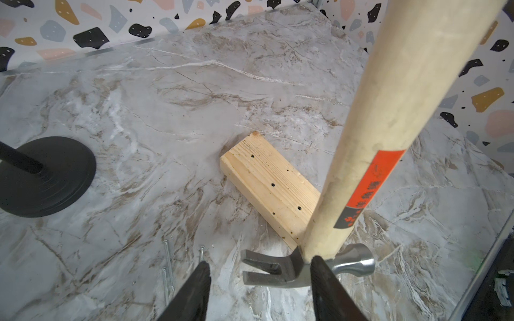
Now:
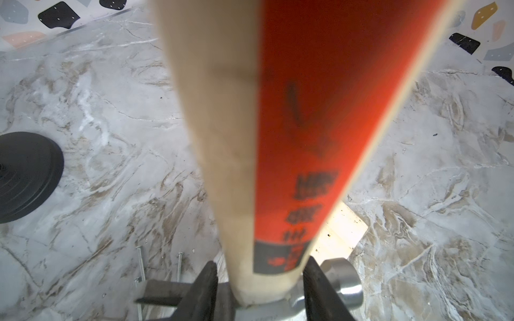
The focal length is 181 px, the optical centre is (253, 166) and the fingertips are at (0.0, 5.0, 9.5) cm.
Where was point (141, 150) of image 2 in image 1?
[166, 159]
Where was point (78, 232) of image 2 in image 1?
[110, 227]
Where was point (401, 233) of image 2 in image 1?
[378, 235]
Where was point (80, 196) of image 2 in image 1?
[111, 196]
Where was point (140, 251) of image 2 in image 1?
[167, 244]
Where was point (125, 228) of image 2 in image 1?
[153, 225]
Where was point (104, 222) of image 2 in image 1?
[134, 219]
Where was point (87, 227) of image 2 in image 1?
[118, 223]
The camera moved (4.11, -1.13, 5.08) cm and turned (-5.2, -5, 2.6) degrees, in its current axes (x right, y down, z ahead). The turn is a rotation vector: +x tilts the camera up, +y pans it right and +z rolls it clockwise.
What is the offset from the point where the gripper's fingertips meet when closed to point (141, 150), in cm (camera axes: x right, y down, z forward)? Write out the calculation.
In image 1: (166, 159)
Lens distortion: small
Corrected for the turn = (166, 159) rotated by (5.2, 5, -2.6) degrees = (184, 147)
Parallax in x = 184 − 141 = 43 px
Pixels from centre = 184 − 253 = -69 px
Depth = (focal length × move right − pixels from centre × move ahead) / parallax = (181 × 4.11 − (-69) × 5.08) / 43 = (743.91 − (-350.52)) / 43 = 1094.43 / 43 = 25.5 cm
Right of the camera = (x − centre x) × depth / focal length = (141 − 253) × 25.5 / 181 = -15.8 cm
Down from the camera = (y − centre y) × depth / focal length = (150 − 166) × 25.5 / 181 = -2.3 cm
Offset = (right, down, depth) − fingertips = (-15.8, -2.3, 25.5) − (0.0, 5.0, 9.5) = (-15.8, -7.3, 16.0) cm
Is that point where the fingertips would close? no
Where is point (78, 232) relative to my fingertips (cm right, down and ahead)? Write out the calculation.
In image 1: (110, 227)
Lens distortion: small
Corrected for the turn = (110, 227) rotated by (5.2, 5, -2.6) degrees = (140, 212)
Parallax in x = 140 − 78 = 62 px
Pixels from centre = 140 − 253 = -113 px
Depth = (focal length × move right − pixels from centre × move ahead) / parallax = (181 × 4.11 − (-113) × 5.08) / 62 = (743.91 − (-574.04)) / 62 = 1317.95 / 62 = 21.3 cm
Right of the camera ≈ -20.7 cm
Down from the camera ≈ 7.2 cm
Offset = (right, down, depth) − fingertips = (-20.7, 7.2, 21.3) − (0.0, 5.0, 9.5) = (-20.7, 2.2, 11.8) cm
Is that point where the fingertips would close? no
